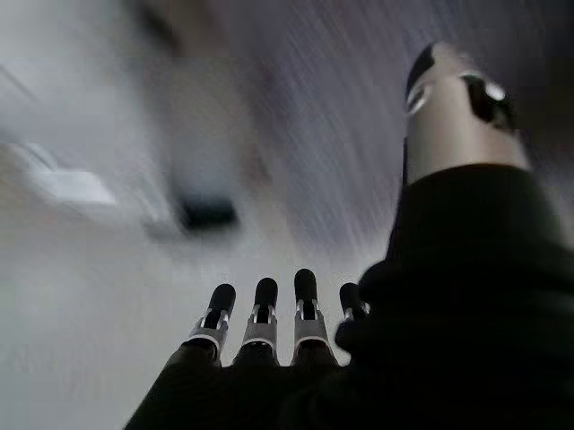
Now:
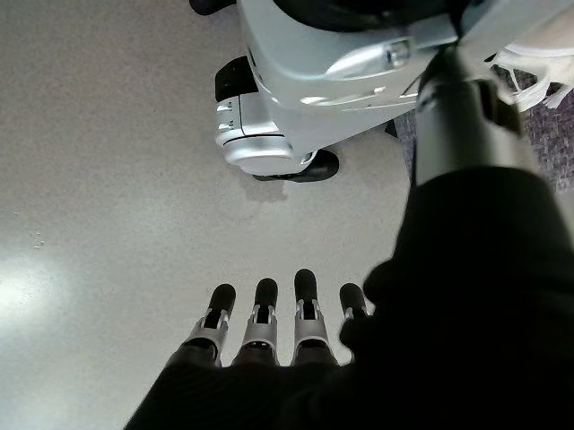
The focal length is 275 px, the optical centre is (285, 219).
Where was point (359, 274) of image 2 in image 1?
hidden
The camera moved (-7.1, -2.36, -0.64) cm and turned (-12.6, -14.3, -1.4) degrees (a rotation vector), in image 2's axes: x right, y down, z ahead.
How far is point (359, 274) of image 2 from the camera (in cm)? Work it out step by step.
Same point in image 1: hidden, so can't triangulate
Depth by eye ~ 67.4 cm
